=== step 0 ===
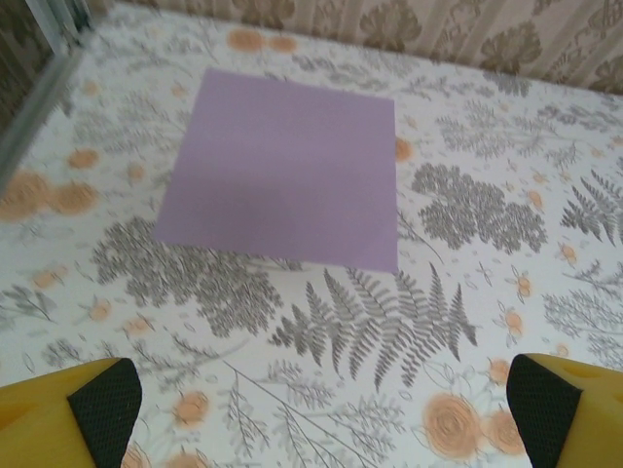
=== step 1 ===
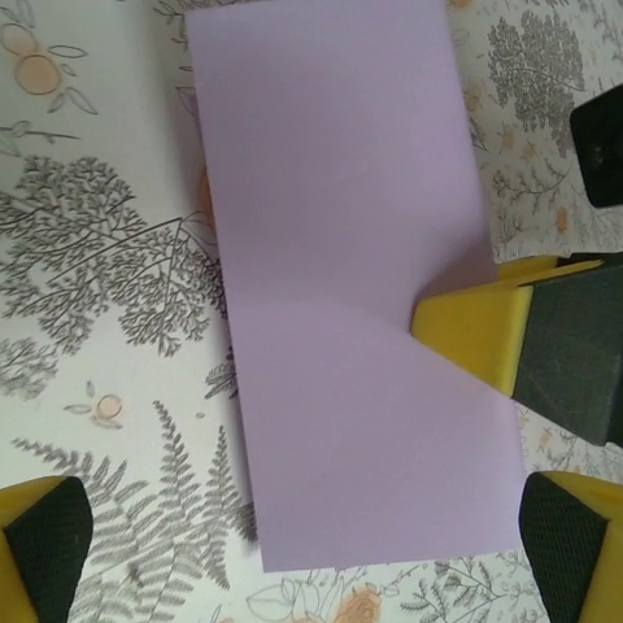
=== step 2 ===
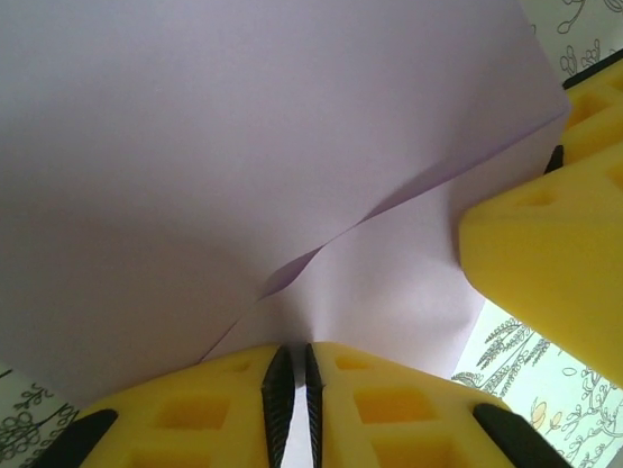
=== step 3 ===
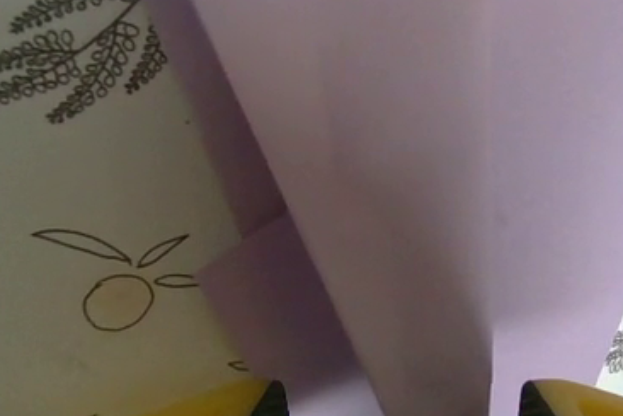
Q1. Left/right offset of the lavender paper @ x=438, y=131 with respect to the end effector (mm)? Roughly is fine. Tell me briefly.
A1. Just about 5mm right.

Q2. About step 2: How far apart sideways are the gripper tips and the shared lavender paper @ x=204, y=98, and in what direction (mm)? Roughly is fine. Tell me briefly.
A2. 14mm left, more or less.

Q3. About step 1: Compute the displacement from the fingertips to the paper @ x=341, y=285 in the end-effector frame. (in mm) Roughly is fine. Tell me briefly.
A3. Travel 15mm right, 3mm up and 93mm forward.

